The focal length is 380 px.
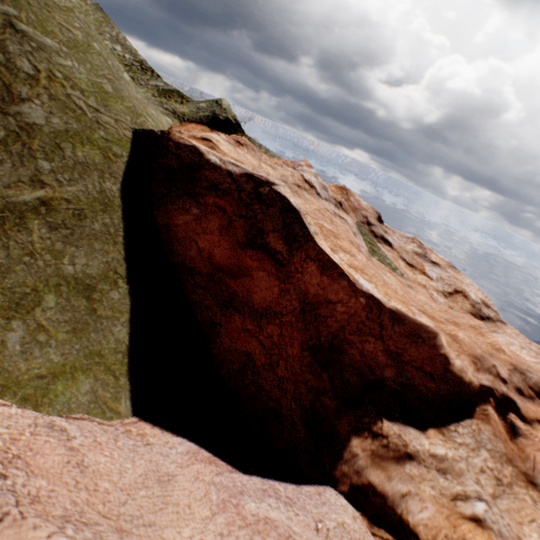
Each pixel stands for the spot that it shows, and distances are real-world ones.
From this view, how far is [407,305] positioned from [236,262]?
987 cm

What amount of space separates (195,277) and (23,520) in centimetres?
1251

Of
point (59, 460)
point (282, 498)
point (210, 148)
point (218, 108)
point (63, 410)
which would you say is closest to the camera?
point (59, 460)

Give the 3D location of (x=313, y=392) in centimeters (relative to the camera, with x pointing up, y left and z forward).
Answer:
(-580, -216, 1889)

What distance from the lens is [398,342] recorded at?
20813 millimetres

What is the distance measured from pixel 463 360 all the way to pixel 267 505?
1514 cm

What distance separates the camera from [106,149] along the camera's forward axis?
20140 mm

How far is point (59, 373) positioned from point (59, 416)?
151 cm

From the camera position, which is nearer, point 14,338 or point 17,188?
point 14,338

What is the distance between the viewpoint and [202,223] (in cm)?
2051

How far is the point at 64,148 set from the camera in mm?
18240

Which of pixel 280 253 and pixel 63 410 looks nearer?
pixel 63 410

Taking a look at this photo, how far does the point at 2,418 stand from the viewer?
12450mm

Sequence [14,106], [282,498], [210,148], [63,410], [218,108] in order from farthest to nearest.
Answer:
[218,108], [210,148], [14,106], [282,498], [63,410]

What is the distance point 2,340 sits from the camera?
14.0 m

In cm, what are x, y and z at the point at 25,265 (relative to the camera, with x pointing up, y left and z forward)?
(28, 968, 1550)

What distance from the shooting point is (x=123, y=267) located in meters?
18.6

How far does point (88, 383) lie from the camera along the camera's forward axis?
1529 cm

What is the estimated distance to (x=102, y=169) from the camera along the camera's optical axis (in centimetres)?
1952

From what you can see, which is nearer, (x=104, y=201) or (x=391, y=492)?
(x=391, y=492)

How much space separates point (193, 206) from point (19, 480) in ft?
45.0

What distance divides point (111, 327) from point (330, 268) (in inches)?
411

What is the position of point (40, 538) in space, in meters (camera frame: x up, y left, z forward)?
(-5.93, 5.11, 9.40)
